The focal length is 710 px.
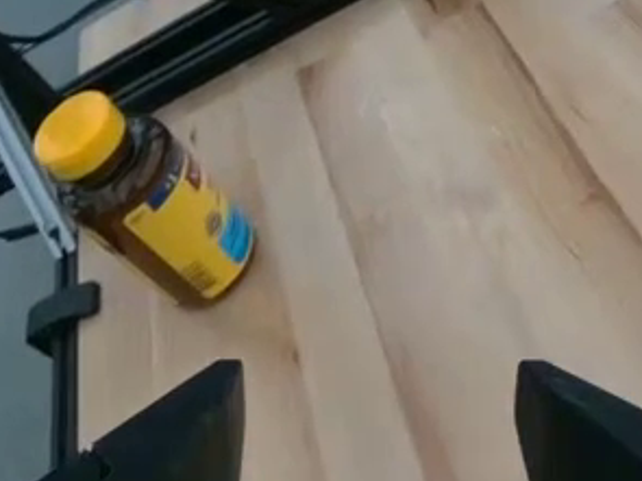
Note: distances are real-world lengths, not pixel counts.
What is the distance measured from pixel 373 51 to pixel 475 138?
125 mm

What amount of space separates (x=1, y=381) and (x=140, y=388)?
1.519 metres

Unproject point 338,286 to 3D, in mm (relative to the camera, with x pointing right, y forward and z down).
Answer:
(10, 405, 26)

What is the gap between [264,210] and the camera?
46.6 cm

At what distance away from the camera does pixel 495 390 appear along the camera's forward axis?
332mm

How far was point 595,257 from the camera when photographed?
34.9cm

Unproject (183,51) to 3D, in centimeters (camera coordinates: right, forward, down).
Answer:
(-11.6, 60.2, -15.9)

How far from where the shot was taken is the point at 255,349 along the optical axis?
0.405m

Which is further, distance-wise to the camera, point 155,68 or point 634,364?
point 155,68

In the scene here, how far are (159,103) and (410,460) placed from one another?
375mm

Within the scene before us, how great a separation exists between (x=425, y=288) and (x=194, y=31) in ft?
1.095

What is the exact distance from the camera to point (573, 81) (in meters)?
0.416

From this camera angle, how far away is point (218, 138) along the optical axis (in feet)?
1.738

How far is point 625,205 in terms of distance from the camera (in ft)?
1.173

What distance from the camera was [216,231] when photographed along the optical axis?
1.341 ft

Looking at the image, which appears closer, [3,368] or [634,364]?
[634,364]

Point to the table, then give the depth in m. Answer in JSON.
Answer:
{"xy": [542, 177], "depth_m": 0.388}
